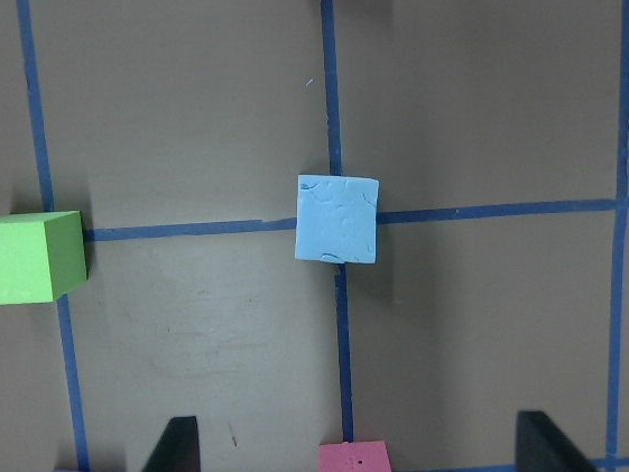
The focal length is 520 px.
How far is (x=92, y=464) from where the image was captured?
47.5cm

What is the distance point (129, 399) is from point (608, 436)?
438 millimetres

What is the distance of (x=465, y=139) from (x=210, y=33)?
0.226 m

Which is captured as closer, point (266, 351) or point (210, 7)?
point (210, 7)

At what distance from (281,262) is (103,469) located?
25.4 cm

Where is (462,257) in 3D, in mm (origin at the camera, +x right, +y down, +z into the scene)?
(128, 18, 450)

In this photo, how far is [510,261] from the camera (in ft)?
1.478

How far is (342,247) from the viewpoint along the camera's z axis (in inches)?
15.12

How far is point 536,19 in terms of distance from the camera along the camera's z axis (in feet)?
1.377

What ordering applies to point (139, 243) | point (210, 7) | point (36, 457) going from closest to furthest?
point (210, 7)
point (139, 243)
point (36, 457)

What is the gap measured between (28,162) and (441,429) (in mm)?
429

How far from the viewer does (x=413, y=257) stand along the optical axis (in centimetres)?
44.9

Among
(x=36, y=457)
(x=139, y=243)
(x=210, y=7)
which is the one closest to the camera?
(x=210, y=7)

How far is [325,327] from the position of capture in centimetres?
45.8

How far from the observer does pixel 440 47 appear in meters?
0.422

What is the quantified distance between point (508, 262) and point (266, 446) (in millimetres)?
272

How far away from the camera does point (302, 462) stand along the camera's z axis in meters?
0.477

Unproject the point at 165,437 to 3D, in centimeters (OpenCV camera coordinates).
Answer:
(-3.8, 5.1, 13.2)

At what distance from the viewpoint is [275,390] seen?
466 mm

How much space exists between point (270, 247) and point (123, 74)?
0.185 m

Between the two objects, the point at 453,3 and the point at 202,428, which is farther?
the point at 202,428

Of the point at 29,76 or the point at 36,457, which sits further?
the point at 36,457

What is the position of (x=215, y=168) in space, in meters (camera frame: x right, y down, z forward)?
(-0.083, -0.056, 0.435)
